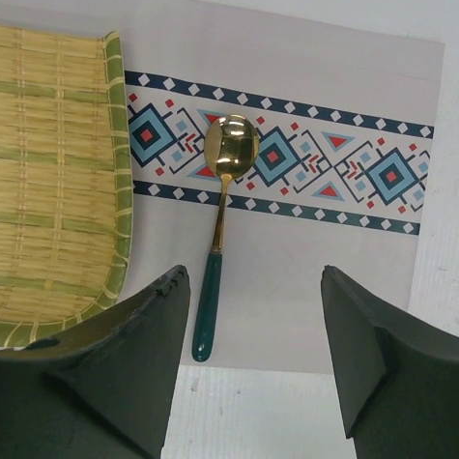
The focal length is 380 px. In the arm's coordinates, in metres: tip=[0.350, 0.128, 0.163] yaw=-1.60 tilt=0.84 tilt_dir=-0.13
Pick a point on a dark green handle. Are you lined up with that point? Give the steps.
Dark green handle: at (210, 294)
Spot straight below the gripper: (237, 244)
Offset right in the picture ≈ -0.021 m
Offset up in the picture ≈ -0.038 m
Picture right, in the arm's axes = (cos(yaw), sin(yaw)) = (cos(-1.60), sin(-1.60)) = (-0.029, -1.000)
Picture up, in the arm's axes = (-sin(yaw), cos(yaw)) = (1.000, -0.029)
Move = offset right × picture right + offset up × picture up = -0.021 × (-0.029, -1.000) + (-0.038) × (1.000, -0.029) = (-0.037, 0.022) m
Target = tip + move = (0.350, 0.128) + (-0.037, 0.022) = (0.313, 0.150) m
Distance to move = √((-0.037)² + 0.022²) = 0.043 m
Lined up (within 0.02 m)? 0.043 ≥ 0.02, so no
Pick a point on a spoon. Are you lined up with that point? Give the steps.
Spoon: at (231, 142)
Spot straight below the gripper: (237, 244)
Offset right in the picture ≈ -0.005 m
Offset up in the picture ≈ 0.073 m
Picture right, in the arm's axes = (cos(yaw), sin(yaw)) = (cos(-1.60), sin(-1.60)) = (-0.029, -1.000)
Picture up, in the arm's axes = (-sin(yaw), cos(yaw)) = (1.000, -0.029)
Move = offset right × picture right + offset up × picture up = -0.005 × (-0.029, -1.000) + 0.073 × (1.000, -0.029) = (0.073, 0.003) m
Target = tip + move = (0.350, 0.128) + (0.073, 0.003) = (0.423, 0.131) m
Distance to move = √(0.073² + 0.003²) = 0.073 m
Lined up (within 0.02 m)? 0.073 ≥ 0.02, so no
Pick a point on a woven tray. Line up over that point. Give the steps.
Woven tray: at (40, 169)
Spot straight below the gripper: (237, 244)
Offset right in the picture ≈ -0.140 m
Offset up in the picture ≈ 0.054 m
Picture right, in the arm's axes = (cos(yaw), sin(yaw)) = (cos(-1.60), sin(-1.60)) = (-0.029, -1.000)
Picture up, in the arm's axes = (-sin(yaw), cos(yaw)) = (1.000, -0.029)
Move = offset right × picture right + offset up × picture up = -0.140 × (-0.029, -1.000) + 0.054 × (1.000, -0.029) = (0.058, 0.138) m
Target = tip + move = (0.350, 0.128) + (0.058, 0.138) = (0.408, 0.266) m
Distance to move = √(0.058² + 0.138²) = 0.150 m
Lined up to begin with (within 0.02 m)? 0.150 ≥ 0.02, so no
